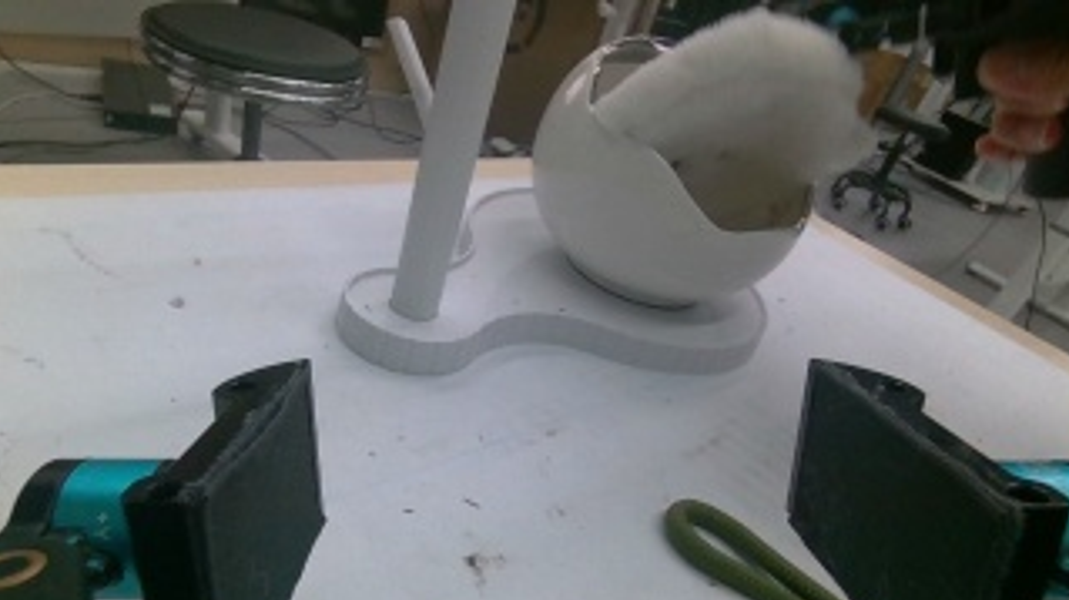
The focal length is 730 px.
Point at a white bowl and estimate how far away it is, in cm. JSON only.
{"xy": [638, 236], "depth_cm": 31.4}
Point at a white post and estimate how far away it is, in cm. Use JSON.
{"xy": [474, 41], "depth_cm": 23.3}
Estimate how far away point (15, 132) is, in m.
1.714
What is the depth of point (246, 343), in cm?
27.0
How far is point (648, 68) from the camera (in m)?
0.286
